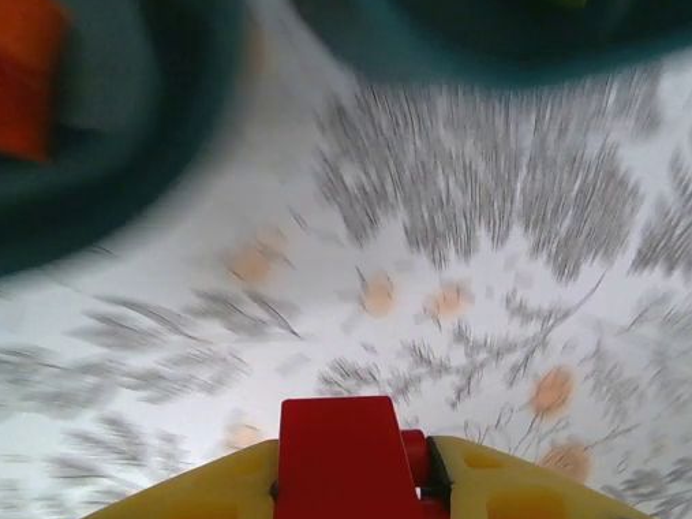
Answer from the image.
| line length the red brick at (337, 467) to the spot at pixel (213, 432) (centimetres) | 11 |
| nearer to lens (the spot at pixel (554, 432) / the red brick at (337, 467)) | red brick at (337, 467) |
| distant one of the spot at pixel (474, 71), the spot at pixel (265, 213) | spot at pixel (265, 213) |
